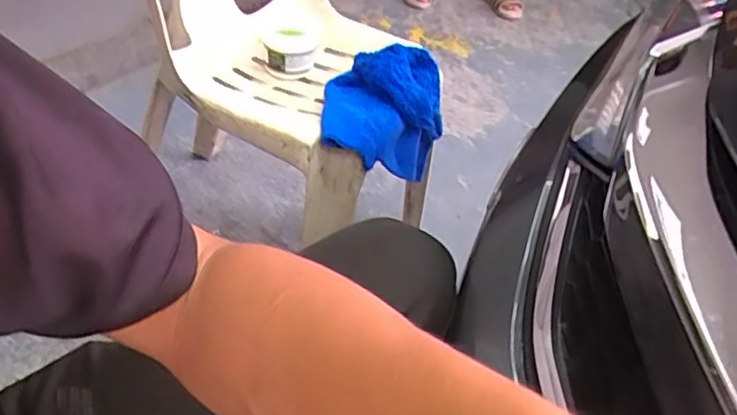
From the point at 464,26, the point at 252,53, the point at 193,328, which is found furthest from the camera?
the point at 464,26

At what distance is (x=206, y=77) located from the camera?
93.5 cm

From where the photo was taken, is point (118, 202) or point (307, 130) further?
point (307, 130)

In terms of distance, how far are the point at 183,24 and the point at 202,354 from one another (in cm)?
78.1

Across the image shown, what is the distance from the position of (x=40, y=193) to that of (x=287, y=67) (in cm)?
75.1

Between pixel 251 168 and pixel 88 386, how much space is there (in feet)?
3.054

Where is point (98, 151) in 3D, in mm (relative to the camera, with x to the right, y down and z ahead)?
(-119, -25, 273)

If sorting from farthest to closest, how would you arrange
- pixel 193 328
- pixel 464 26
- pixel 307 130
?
1. pixel 464 26
2. pixel 307 130
3. pixel 193 328

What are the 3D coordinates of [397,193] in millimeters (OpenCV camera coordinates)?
(60, -30, 1297)

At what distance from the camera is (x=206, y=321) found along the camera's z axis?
0.285m

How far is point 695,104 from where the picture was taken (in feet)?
1.383

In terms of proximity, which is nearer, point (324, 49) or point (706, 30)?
point (706, 30)

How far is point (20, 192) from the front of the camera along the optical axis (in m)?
0.226

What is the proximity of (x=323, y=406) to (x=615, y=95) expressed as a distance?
51.2 cm

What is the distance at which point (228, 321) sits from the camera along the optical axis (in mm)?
272

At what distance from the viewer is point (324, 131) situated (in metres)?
0.800

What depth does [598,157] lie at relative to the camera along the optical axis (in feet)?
1.603

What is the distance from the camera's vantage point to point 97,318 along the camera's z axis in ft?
0.882

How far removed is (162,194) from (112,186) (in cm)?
2.5

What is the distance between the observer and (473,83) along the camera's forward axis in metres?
1.954

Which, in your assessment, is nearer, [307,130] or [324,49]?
[307,130]

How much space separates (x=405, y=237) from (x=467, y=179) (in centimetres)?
92.4

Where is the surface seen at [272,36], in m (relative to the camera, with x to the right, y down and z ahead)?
(-0.149, -0.265, 0.964)
